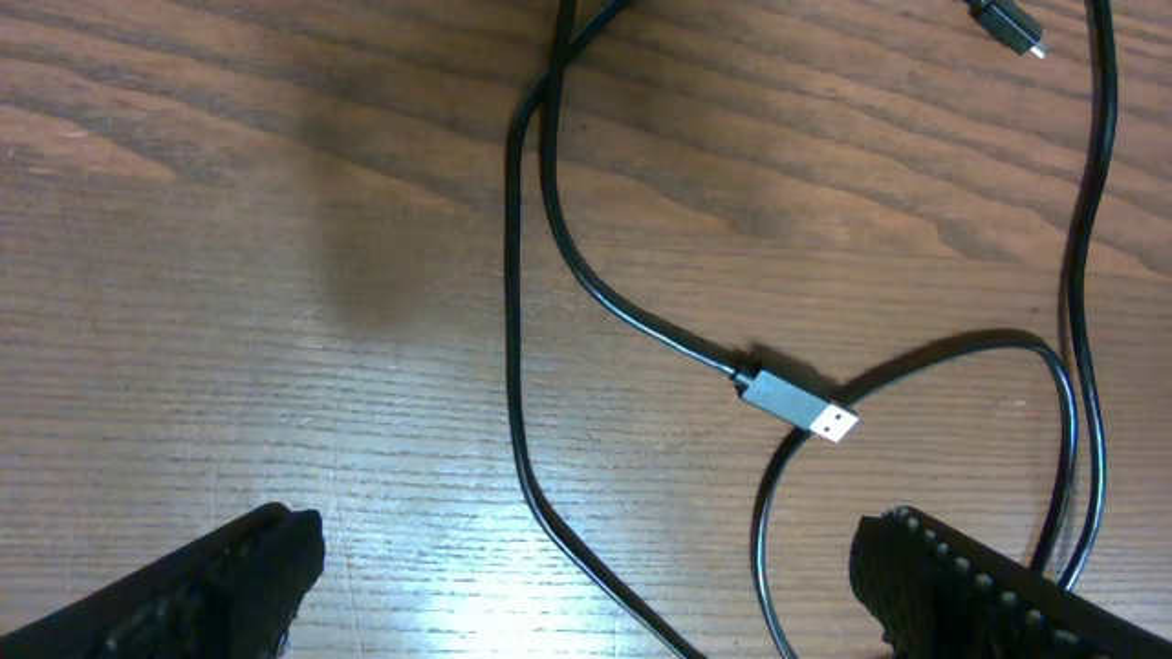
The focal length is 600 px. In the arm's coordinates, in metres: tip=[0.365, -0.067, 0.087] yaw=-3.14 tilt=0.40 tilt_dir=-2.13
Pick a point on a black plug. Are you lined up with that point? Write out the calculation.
Black plug: at (1022, 30)
Where the gripper would land: (520, 403)
Offset right in the image ≈ 0.165 m
Offset up in the image ≈ 0.123 m
Image right, in the arm's axes = (cos(yaw), sin(yaw)) = (cos(-3.14), sin(-3.14)) = (-1.000, -0.002)
Image up, in the arm's axes = (-sin(yaw), cos(yaw)) = (0.002, -1.000)
Move = offset right × image right + offset up × image up = 0.165 × (-1.000, -0.002) + 0.123 × (0.002, -1.000) = (-0.165, -0.123) m
New position = tip + move = (0.365, -0.067) + (-0.165, -0.123) = (0.200, -0.190) m
Distance to move = √((-0.165)² + (-0.123)²) = 0.206 m
Lined up (within 0.02 m)? 0.206 ≥ 0.02, so no
